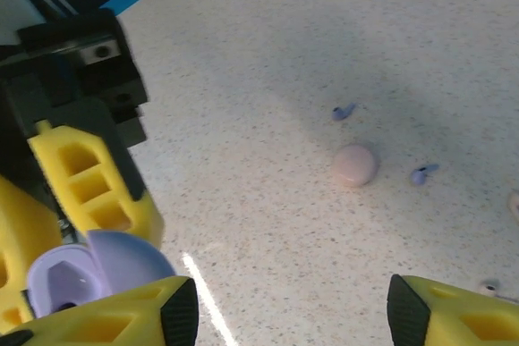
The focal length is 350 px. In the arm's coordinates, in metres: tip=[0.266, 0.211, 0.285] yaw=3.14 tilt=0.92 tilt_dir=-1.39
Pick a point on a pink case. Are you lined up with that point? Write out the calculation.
Pink case: pixel (354, 164)
Where the gripper would land if it went straight down: (360, 315)
Gap right in the picture ≈ 0.009 m
Gap up in the picture ≈ 0.149 m
Picture right, in the arm's axes = (cos(yaw), sin(yaw)) = (cos(3.14), sin(3.14)) = (-1.000, 0.002)
Picture up, in the arm's axes = (-sin(yaw), cos(yaw)) = (-0.002, -1.000)
Move = gap right × picture right + gap up × picture up = 0.009 × (-1.000, 0.002) + 0.149 × (-0.002, -1.000) = (-0.009, -0.149) m
Goal = tip + move = (0.266, 0.211) + (-0.009, -0.149) = (0.257, 0.062) m
Distance to move = √((-0.009)² + (-0.149)²) = 0.149 m
Lined up (within 0.02 m)? 0.149 ≥ 0.02, so no
